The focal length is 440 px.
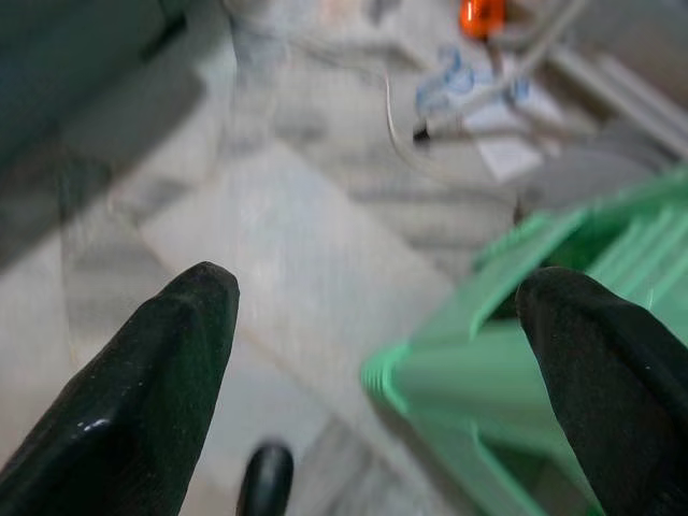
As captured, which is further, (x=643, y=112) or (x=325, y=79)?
(x=325, y=79)

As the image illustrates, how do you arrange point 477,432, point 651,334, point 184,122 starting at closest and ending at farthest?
point 651,334, point 477,432, point 184,122

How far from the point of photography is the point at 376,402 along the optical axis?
0.69 metres

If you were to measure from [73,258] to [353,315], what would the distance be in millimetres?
455

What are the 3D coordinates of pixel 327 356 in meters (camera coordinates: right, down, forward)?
(-0.028, 0.165, 0.694)

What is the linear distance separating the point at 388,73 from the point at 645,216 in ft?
1.90

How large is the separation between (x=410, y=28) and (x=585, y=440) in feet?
3.14

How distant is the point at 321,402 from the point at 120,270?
381 mm

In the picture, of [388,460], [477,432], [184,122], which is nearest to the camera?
[477,432]

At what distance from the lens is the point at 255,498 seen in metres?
0.60

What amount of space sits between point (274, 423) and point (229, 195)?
381 mm

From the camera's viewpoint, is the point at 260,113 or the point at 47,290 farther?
the point at 260,113

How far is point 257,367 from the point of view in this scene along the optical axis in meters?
0.68

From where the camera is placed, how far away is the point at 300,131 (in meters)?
0.80

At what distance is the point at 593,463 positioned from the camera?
77 mm

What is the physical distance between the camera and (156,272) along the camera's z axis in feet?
2.28

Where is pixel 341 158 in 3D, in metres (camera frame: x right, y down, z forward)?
(-0.007, -0.173, 0.798)

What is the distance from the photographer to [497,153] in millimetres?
836

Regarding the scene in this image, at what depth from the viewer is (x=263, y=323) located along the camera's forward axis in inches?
27.38

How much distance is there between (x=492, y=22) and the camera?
85.5cm

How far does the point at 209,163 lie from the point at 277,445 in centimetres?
48.0

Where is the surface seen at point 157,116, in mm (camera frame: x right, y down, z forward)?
(-343, -250, 793)

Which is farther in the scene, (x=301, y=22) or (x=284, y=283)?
(x=301, y=22)
